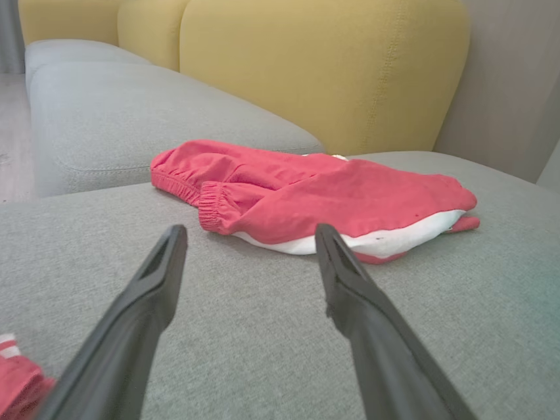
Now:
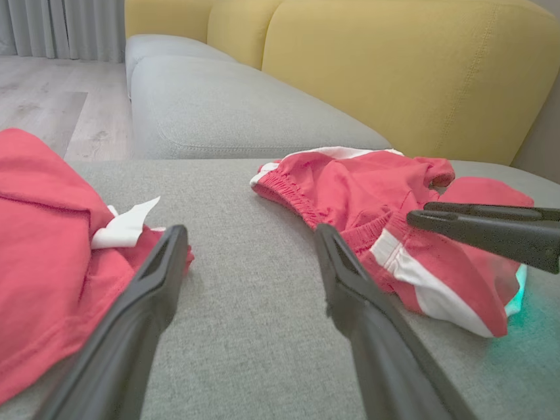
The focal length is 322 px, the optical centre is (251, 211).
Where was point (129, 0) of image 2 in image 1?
[23, 4]
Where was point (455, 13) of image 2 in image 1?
[366, 1]
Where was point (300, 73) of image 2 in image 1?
[220, 72]
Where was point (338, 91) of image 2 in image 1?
[260, 89]
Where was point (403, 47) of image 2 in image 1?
[320, 39]
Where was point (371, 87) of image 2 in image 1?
[292, 83]
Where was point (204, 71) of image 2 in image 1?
[111, 77]
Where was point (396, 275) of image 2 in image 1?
hidden
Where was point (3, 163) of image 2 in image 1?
out of view
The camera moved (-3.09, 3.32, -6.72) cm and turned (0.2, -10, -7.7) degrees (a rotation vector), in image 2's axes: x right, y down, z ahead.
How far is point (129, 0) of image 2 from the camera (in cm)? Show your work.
Same point in image 1: (23, 4)
Lens distortion: too large to triangulate
Estimated depth ≈ 234.7 cm
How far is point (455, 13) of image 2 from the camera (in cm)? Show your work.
Same point in image 1: (366, 1)
Lens distortion: too large to triangulate
Estimated depth ≈ 66.4 cm
